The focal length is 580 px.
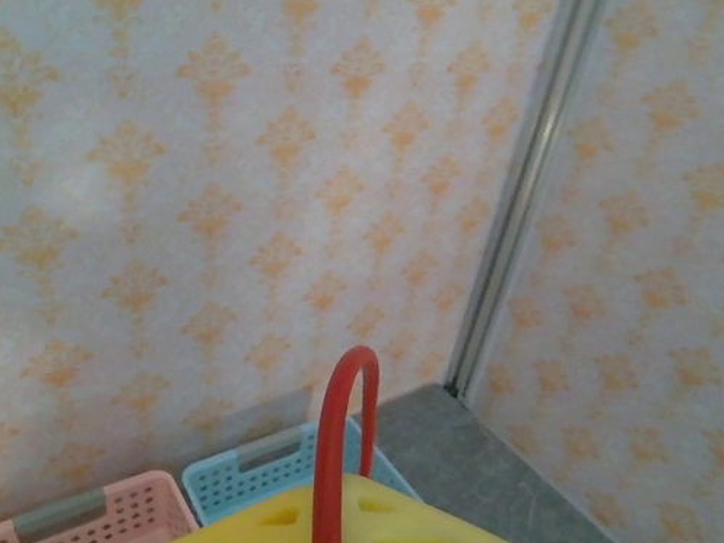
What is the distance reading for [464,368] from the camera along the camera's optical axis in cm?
89.2

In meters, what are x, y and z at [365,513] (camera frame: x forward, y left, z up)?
(0.076, -0.001, -0.033)

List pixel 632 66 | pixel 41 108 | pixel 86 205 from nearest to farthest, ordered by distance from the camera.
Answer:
pixel 41 108 < pixel 86 205 < pixel 632 66

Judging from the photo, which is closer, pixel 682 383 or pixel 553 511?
pixel 682 383

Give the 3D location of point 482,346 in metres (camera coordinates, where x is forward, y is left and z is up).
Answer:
(0.866, -0.179, -0.113)

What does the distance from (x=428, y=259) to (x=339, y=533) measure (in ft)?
2.216

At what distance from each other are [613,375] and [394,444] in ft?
0.953

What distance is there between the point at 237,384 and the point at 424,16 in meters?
0.423

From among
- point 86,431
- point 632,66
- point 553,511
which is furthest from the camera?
point 553,511

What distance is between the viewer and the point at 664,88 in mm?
612

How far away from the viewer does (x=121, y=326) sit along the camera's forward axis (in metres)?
0.505

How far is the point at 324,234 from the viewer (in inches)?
23.80

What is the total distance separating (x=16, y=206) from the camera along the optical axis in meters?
0.402

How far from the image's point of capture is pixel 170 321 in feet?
1.759

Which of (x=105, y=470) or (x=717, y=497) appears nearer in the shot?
(x=105, y=470)

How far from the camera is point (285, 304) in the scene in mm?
620

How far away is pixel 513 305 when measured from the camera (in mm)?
821

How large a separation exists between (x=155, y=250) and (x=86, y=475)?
259 millimetres

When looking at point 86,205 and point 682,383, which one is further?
point 682,383

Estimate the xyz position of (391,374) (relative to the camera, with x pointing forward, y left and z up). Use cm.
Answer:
(82.0, -4.2, -14.7)

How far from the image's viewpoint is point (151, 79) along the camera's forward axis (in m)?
0.419

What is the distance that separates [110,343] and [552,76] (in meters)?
0.562

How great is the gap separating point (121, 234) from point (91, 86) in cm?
12.0
